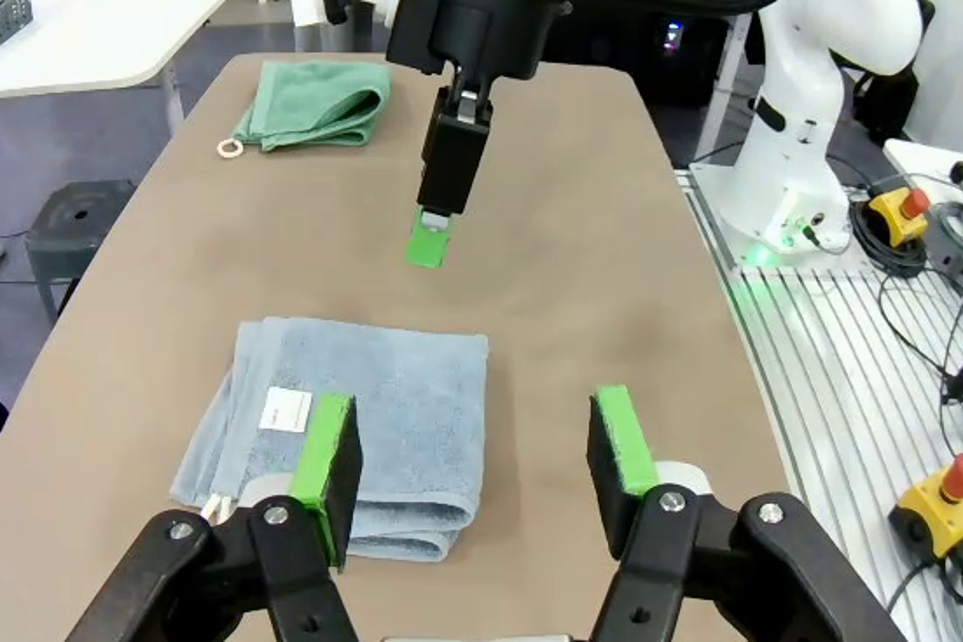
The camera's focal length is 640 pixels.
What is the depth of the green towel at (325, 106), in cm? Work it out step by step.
Physical span ≈ 16.3 cm
Edge pixels: (250, 106), (383, 106)
Span in pixels = 383 - 250 = 133 px
Depth = focal length * physical span / span in pixels = 640 * 16.3 / 133 = 78.4 cm
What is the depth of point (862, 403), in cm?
63.0
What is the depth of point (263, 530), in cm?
9.4
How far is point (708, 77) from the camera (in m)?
2.700
